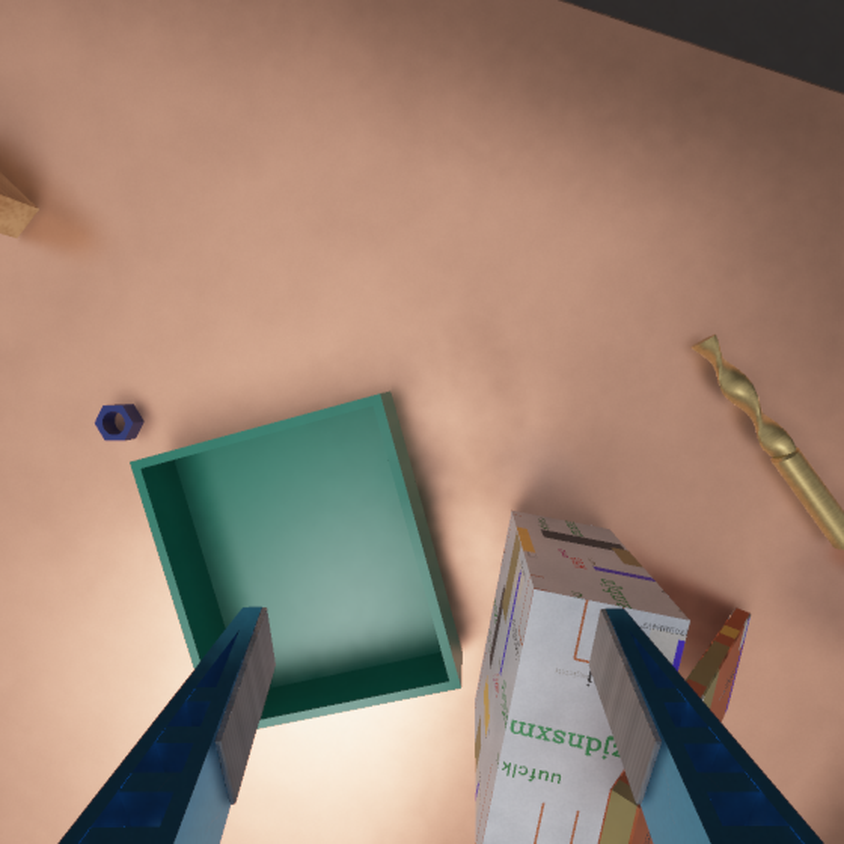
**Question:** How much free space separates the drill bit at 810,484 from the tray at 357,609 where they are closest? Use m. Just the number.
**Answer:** 0.12

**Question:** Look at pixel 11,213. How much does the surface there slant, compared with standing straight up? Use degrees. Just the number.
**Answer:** 0

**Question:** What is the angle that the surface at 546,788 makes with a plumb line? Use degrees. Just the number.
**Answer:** 90

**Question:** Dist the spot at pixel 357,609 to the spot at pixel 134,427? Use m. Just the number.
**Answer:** 0.13

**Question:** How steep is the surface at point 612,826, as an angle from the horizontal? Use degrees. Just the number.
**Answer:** 36

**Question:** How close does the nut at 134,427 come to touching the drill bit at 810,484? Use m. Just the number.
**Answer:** 0.24

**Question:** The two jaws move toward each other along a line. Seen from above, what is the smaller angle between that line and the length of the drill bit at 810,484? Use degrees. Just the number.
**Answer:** 53

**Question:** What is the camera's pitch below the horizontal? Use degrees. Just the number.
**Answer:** 82

